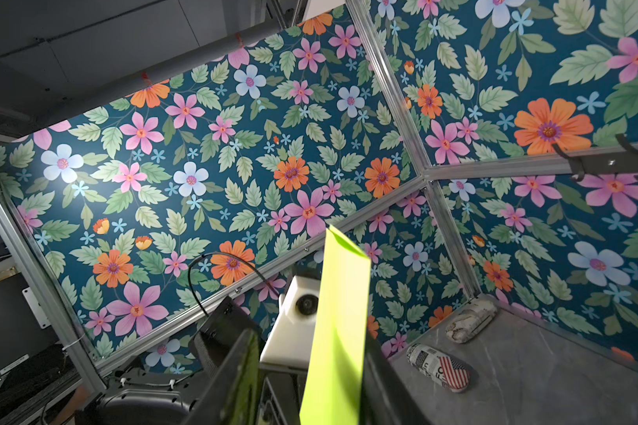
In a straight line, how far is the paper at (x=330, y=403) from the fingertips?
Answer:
~22 millimetres
